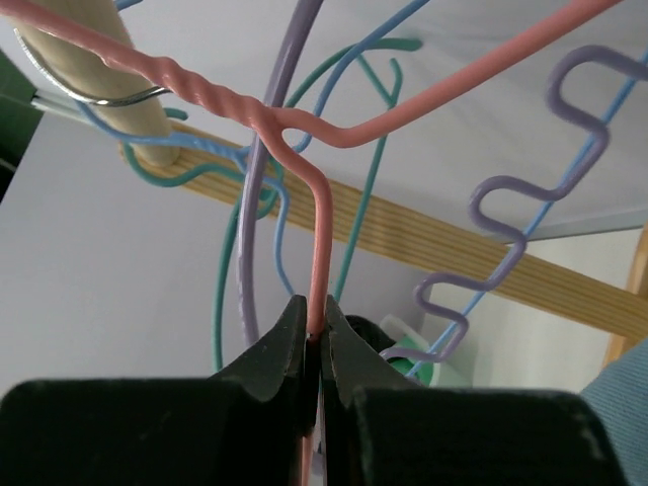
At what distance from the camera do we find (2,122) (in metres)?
2.01

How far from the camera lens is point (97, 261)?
0.81m

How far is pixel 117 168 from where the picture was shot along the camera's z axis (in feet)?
2.74

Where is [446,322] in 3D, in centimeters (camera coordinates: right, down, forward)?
(25.5, 15.9, 82.9)

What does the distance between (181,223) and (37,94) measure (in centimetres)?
37.5

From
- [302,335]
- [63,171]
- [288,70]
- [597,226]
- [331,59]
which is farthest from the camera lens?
[63,171]

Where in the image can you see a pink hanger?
(321, 232)

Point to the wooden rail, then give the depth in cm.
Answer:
(91, 81), 13.4 cm

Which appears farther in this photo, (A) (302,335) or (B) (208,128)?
(B) (208,128)

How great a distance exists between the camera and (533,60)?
34.4 cm

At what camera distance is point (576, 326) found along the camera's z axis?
54.3cm

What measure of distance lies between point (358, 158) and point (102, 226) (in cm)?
55.7

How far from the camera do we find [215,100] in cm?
10.5

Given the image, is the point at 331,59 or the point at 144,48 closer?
the point at 331,59

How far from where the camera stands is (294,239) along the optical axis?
94.0 cm

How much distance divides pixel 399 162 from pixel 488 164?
13.3 centimetres

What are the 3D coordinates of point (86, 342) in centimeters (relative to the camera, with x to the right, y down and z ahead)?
(-48.5, 19.7, 80.2)

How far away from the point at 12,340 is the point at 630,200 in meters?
1.07

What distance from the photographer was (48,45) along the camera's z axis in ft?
0.38
